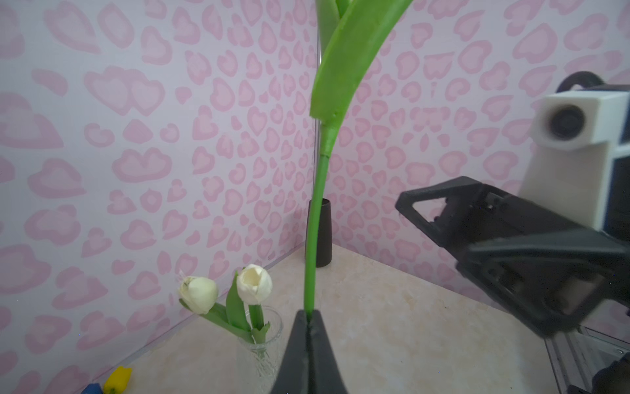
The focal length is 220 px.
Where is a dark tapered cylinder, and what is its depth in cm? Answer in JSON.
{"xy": [325, 235], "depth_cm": 73.7}
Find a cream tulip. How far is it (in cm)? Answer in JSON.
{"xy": [254, 285], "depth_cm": 20.6}
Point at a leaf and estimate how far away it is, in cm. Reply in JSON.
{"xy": [235, 308], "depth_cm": 26.0}
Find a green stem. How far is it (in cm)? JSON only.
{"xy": [322, 167], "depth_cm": 9.9}
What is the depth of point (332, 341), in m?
0.51
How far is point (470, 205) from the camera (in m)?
0.20
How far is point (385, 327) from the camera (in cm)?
54.8
